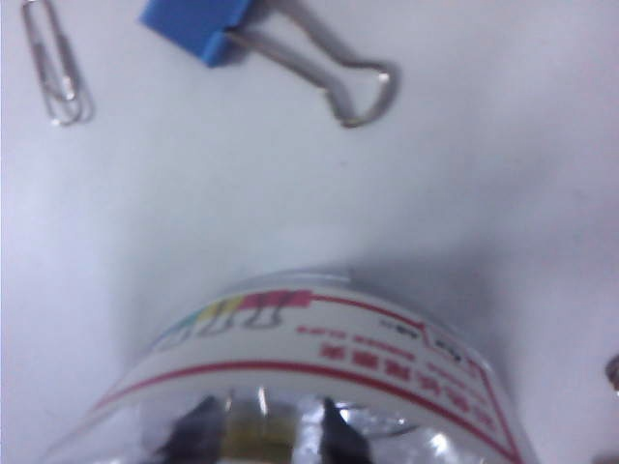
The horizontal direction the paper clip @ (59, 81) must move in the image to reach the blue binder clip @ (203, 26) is right.
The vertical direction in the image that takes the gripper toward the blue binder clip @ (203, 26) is up.
